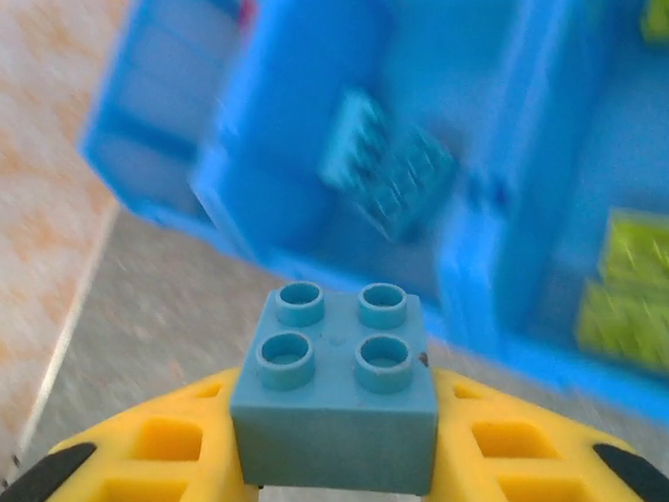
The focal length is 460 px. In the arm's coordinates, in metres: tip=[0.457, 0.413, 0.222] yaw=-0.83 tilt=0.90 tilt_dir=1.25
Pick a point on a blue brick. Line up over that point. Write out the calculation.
Blue brick: at (335, 407)
Where the gripper would land: (505, 376)
Gap right in the picture: about 0.012 m (as if seen from straight overhead; perspective puts the point's pixel left of the landing spot)
Gap up in the picture: about 0.000 m
Picture right, in the arm's axes = (cos(yaw), sin(yaw)) = (cos(-0.83), sin(-0.83)) = (0.675, -0.738)
Picture up, in the arm's axes = (-sin(yaw), cos(yaw)) = (0.738, 0.675)
Move = gap right * picture right + gap up * picture up = 0.012 * (0.675, -0.738) + 0.000 * (0.738, 0.675) = (0.008, -0.009) m
Goal = tip + move = (0.457, 0.413) + (0.008, -0.009) = (0.465, 0.404) m
Length of the move = sqrt(0.008^2 + (-0.009)^2) = 0.012 m
Lined up already (within 0.02 m)? 0.012 < 0.02, so yes
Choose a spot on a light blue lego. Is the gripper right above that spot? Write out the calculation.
Light blue lego: at (358, 141)
Where the gripper would land: (505, 376)
Gap right in the picture: about -0.085 m
Gap up in the picture: about 0.150 m
Picture right, in the arm's axes = (cos(yaw), sin(yaw)) = (cos(-0.83), sin(-0.83)) = (0.675, -0.738)
Picture up, in the arm's axes = (-sin(yaw), cos(yaw)) = (0.738, 0.675)
Move = gap right * picture right + gap up * picture up = -0.085 * (0.675, -0.738) + 0.150 * (0.738, 0.675) = (0.053, 0.164) m
Goal = tip + move = (0.457, 0.413) + (0.053, 0.164) = (0.510, 0.577) m
Length of the move = sqrt(0.053^2 + 0.164^2) = 0.172 m
Lined up (within 0.02 m)? 0.172 >= 0.02, so no
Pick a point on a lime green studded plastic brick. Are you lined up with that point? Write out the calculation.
Lime green studded plastic brick: at (656, 333)
Where the gripper would land: (505, 376)
Gap right in the picture: about 0.064 m
Gap up in the picture: about 0.019 m
Picture right, in the arm's axes = (cos(yaw), sin(yaw)) = (cos(-0.83), sin(-0.83)) = (0.675, -0.738)
Picture up, in the arm's axes = (-sin(yaw), cos(yaw)) = (0.738, 0.675)
Move = gap right * picture right + gap up * picture up = 0.064 * (0.675, -0.738) + 0.019 * (0.738, 0.675) = (0.057, -0.034) m
Goal = tip + move = (0.457, 0.413) + (0.057, -0.034) = (0.514, 0.379) m
Length of the move = sqrt(0.057^2 + (-0.034)^2) = 0.066 m
Lined up (within 0.02 m)? 0.066 >= 0.02, so no
